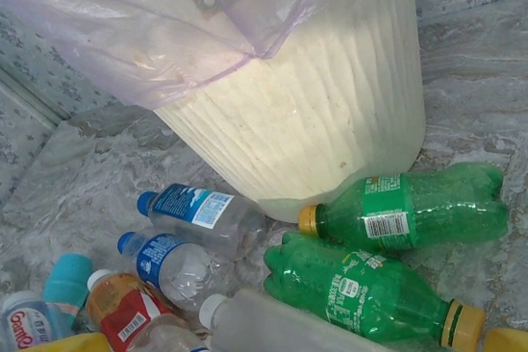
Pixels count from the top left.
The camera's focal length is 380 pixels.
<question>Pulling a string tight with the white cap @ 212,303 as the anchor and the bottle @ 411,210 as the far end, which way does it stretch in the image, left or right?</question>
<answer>right</answer>
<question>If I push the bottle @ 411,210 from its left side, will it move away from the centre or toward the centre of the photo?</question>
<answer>away from the centre</answer>
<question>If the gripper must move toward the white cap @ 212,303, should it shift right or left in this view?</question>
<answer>left</answer>
